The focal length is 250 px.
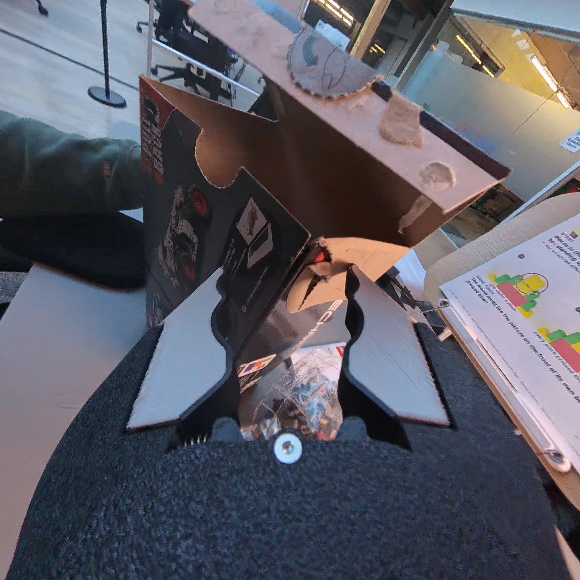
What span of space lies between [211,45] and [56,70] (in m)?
1.318

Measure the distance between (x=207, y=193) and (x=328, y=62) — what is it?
3.34 inches

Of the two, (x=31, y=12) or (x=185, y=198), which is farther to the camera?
(x=31, y=12)

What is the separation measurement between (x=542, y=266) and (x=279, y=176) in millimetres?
354

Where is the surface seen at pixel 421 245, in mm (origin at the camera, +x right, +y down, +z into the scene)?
(1696, -581, 3176)

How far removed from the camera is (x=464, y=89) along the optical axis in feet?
13.257

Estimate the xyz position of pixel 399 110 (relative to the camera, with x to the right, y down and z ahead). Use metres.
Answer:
(0.041, -0.067, 0.092)

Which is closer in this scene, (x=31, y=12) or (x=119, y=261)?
(x=119, y=261)

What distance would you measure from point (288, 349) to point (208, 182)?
162mm

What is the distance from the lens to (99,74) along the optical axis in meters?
2.145

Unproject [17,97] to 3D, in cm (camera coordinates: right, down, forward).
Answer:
(-166.4, -117.6, 149.9)

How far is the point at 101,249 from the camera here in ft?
1.080

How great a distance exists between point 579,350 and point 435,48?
6.787m

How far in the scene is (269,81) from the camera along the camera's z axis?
0.189m

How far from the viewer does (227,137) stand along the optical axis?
0.605ft

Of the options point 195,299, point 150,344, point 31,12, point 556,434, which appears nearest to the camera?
point 150,344

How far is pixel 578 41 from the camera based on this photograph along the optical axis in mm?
2925

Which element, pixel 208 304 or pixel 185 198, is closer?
pixel 208 304

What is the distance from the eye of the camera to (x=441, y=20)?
15.176 feet

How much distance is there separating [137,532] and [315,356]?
0.375 m

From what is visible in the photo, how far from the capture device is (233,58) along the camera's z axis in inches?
121.51

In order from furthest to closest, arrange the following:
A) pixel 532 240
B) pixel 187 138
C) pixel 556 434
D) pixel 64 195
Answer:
pixel 532 240 > pixel 64 195 > pixel 556 434 > pixel 187 138

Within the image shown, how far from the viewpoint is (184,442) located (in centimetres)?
6.3
